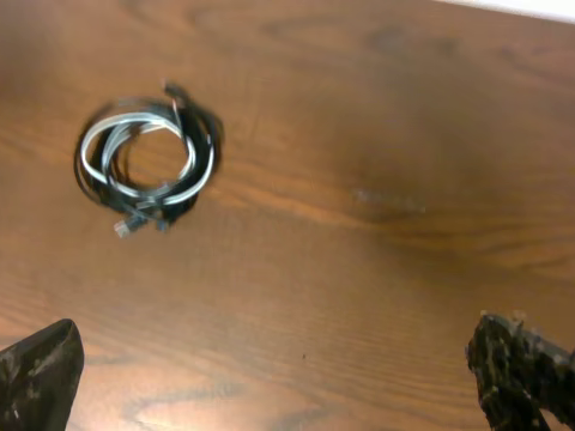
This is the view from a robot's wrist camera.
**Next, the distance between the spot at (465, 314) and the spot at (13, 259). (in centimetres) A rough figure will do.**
About 48 centimetres.

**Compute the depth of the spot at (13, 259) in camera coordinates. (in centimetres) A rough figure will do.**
Maybe 40 centimetres.

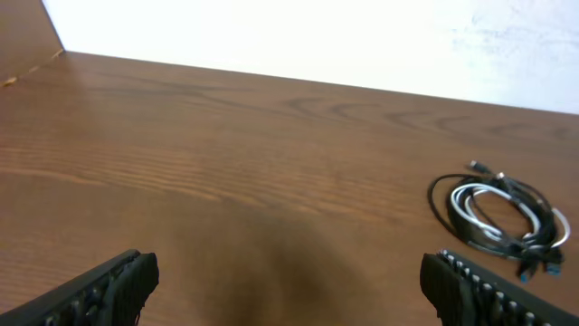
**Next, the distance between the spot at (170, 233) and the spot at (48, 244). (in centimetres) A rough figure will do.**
About 13 centimetres.

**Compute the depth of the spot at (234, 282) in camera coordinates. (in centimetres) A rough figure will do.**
Maybe 32 centimetres.

